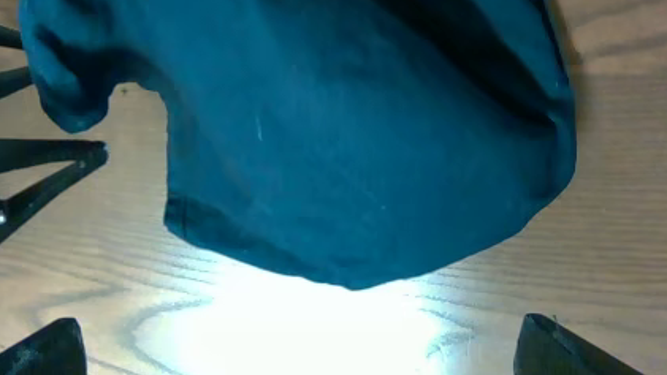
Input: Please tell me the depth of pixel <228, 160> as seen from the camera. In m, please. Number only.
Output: 0.281
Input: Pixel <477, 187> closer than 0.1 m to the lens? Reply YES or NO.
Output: NO
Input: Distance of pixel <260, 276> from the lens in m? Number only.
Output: 0.393
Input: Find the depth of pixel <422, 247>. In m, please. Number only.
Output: 0.306
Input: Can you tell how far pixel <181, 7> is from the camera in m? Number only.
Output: 0.225
